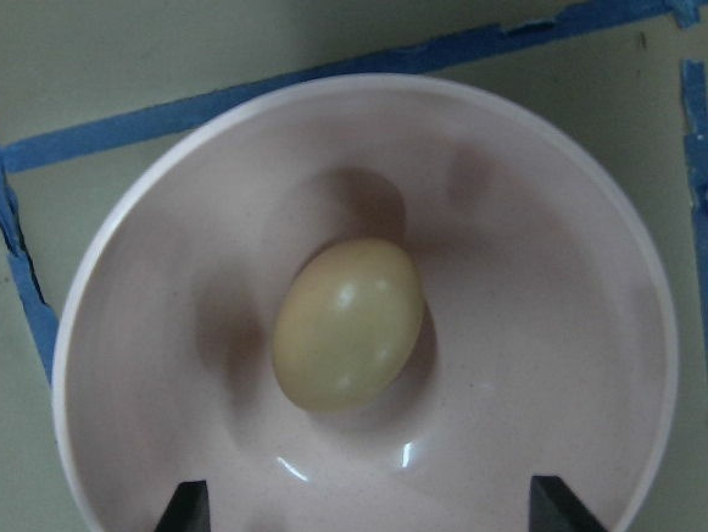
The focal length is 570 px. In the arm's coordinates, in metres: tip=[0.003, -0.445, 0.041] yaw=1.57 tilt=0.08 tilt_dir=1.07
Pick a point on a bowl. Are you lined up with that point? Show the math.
Bowl: pixel (541, 371)
Going straight down, the gripper lands at: (349, 443)
Offset right in the image ≈ 0.062 m
Offset up in the image ≈ 0.027 m
Image right, in the arm's axes = (cos(yaw), sin(yaw)) = (cos(1.57), sin(1.57)) = (0.001, 1.000)
Image up, in the arm's axes = (-sin(yaw), cos(yaw)) = (-1.000, 0.001)
Move = offset right * image right + offset up * image up = 0.062 * (0.001, 1.000) + 0.027 * (-1.000, 0.001) = (-0.027, 0.062) m
New position = tip + move = (0.003, -0.445) + (-0.027, 0.062) = (-0.024, -0.383) m
Distance to move = sqrt((-0.027)^2 + 0.062^2) = 0.068 m
Lined up (within 0.02 m)? 0.068 >= 0.02, so no
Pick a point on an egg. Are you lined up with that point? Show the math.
Egg: pixel (351, 310)
Going straight down, the gripper lands at: (349, 443)
Offset right in the image ≈ -0.001 m
Offset up in the image ≈ 0.051 m
Image right, in the arm's axes = (cos(yaw), sin(yaw)) = (cos(1.57), sin(1.57)) = (0.001, 1.000)
Image up, in the arm's axes = (-sin(yaw), cos(yaw)) = (-1.000, 0.001)
Move = offset right * image right + offset up * image up = -0.001 * (0.001, 1.000) + 0.051 * (-1.000, 0.001) = (-0.051, -0.001) m
New position = tip + move = (0.003, -0.445) + (-0.051, -0.001) = (-0.048, -0.446) m
Distance to move = sqrt((-0.051)^2 + (-0.001)^2) = 0.051 m
Lined up (within 0.02 m)? 0.051 >= 0.02, so no
